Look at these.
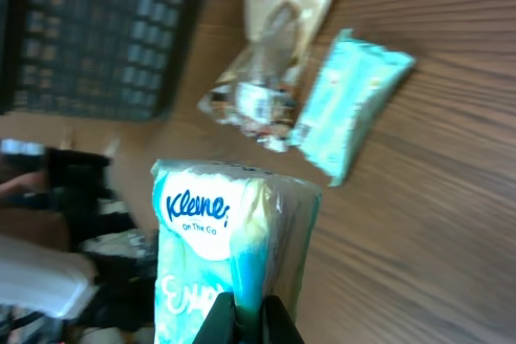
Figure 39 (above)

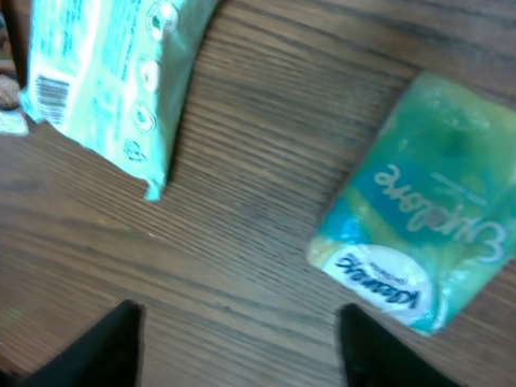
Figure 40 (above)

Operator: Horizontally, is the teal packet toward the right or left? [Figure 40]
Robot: Right
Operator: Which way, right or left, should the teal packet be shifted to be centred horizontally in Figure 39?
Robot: Left
